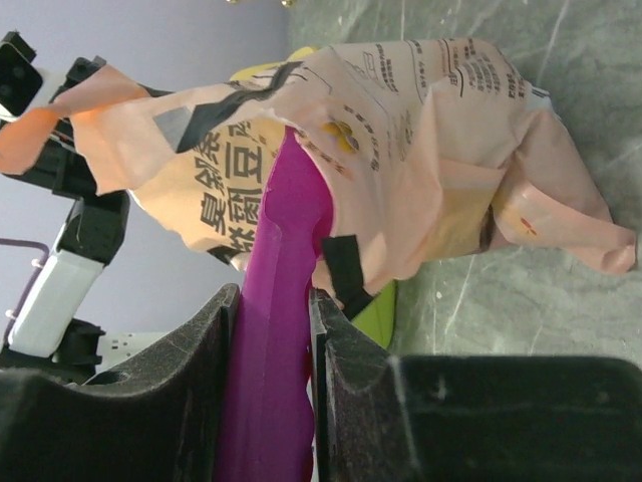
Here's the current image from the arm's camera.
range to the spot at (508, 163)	0.223 m
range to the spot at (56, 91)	0.317 m
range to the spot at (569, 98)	0.248 m
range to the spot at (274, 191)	0.159 m
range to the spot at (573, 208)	0.209 m
